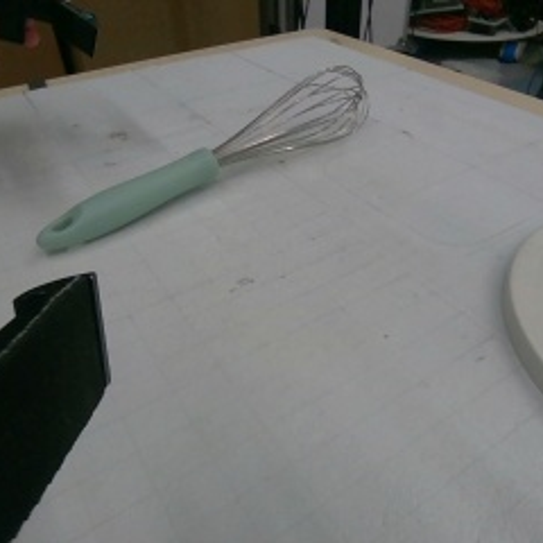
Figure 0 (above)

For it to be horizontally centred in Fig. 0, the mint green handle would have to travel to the right.
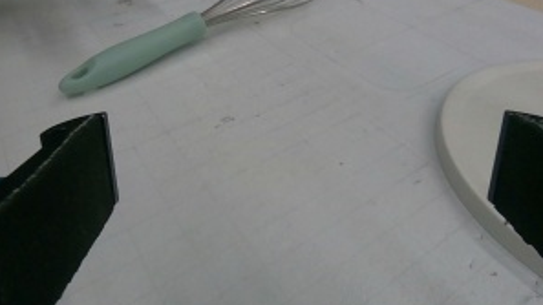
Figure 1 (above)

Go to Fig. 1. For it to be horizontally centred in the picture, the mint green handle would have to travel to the right.
